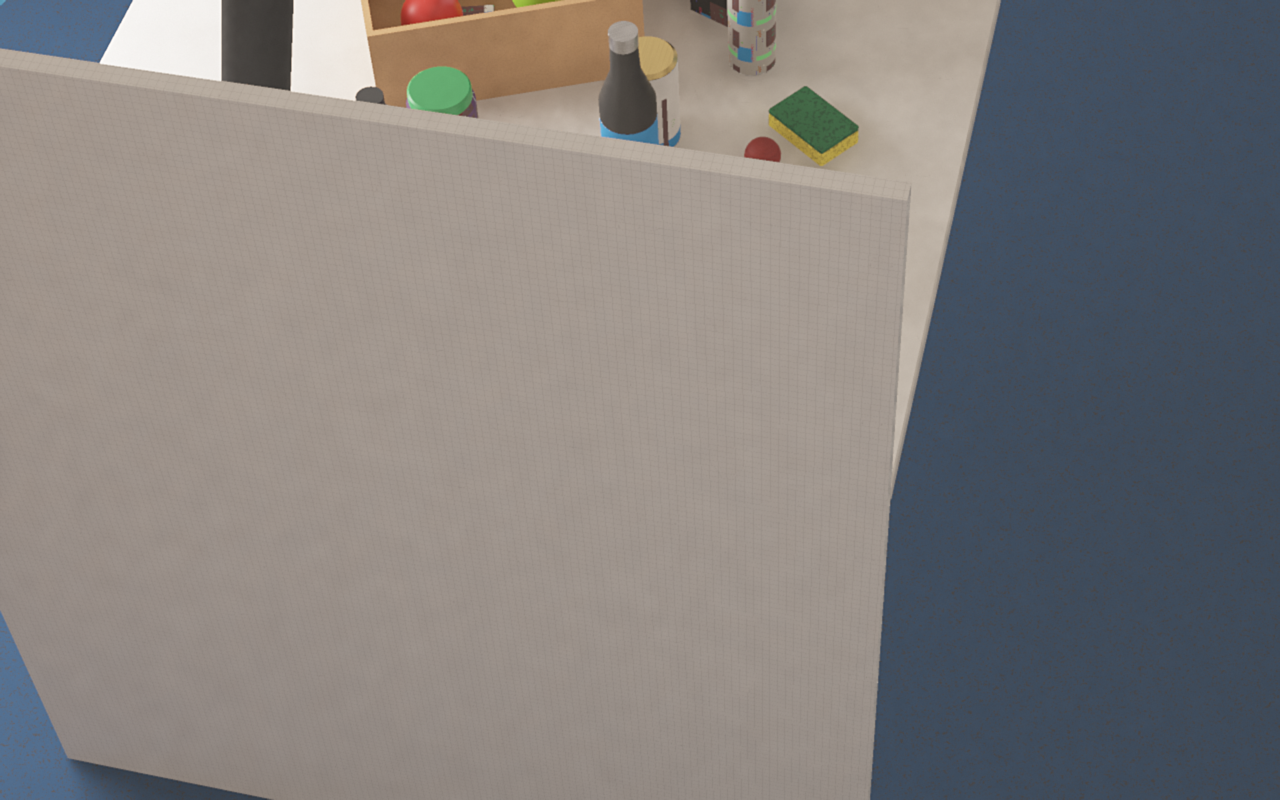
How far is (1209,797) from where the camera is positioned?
291.2cm

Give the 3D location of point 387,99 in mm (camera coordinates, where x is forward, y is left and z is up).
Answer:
(2655, 278, 331)

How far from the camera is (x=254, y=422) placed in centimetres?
232.1

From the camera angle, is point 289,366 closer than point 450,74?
Yes

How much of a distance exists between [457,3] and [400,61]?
101mm

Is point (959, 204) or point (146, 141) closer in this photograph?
point (146, 141)

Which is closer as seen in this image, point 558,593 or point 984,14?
point 558,593

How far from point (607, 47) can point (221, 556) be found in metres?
0.69

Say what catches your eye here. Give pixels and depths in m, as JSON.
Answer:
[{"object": "ball", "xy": [763, 149], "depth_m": 2.565}]

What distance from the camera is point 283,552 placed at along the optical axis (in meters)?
2.50

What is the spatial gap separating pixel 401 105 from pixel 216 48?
247 millimetres

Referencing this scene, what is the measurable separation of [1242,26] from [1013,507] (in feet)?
3.29

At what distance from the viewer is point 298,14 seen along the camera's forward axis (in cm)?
278.1

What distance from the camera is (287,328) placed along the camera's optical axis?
218.8cm

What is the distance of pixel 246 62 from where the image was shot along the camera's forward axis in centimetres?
224.2

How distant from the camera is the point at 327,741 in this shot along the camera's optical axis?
9.211 ft

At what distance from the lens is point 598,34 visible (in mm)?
2638

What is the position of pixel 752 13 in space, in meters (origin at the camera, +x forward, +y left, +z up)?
(2.608, -0.122, 0.418)
